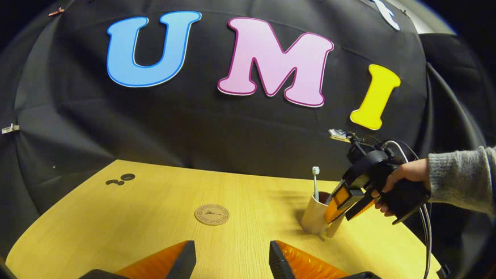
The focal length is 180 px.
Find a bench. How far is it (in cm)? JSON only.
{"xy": [145, 222], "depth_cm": 38.6}
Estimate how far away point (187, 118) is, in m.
0.57
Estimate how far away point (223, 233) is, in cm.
39.8
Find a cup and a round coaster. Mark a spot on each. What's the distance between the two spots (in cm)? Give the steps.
Cup: pixel (314, 217), depth ~ 40.2 cm
Round coaster: pixel (212, 214), depth ~ 46.4 cm
Difference across the image ~ 26.0 cm
Depth difference = 46.4 - 40.2 = 6.2 cm
Distance = sqrt(difference across the image**2 + depth difference**2) = sqrt(26.0**2 + 6.2**2) = 26.7 cm
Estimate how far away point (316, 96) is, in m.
0.53
